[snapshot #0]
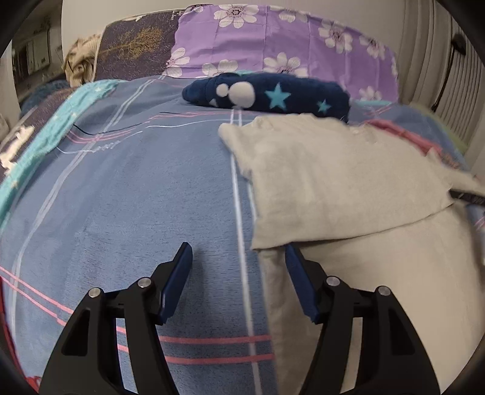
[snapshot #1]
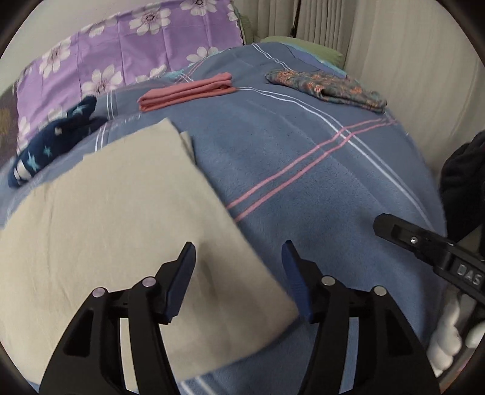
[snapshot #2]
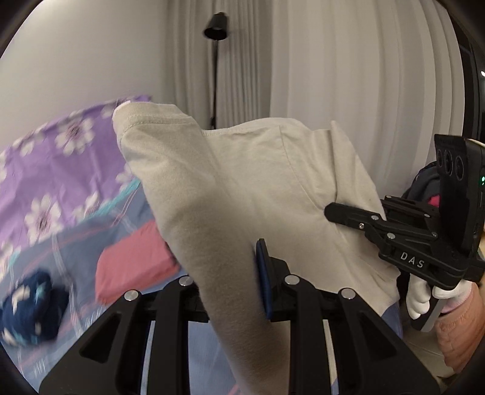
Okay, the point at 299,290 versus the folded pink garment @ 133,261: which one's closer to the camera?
point at 299,290
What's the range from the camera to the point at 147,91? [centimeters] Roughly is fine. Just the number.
111
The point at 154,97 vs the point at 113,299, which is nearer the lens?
point at 113,299
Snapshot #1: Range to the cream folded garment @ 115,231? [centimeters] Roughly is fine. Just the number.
15
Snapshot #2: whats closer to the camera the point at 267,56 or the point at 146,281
point at 146,281
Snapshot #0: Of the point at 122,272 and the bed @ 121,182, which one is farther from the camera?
bed @ 121,182
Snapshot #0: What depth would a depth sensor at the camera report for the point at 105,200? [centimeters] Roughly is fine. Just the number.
17
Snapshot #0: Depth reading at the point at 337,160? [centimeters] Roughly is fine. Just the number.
21
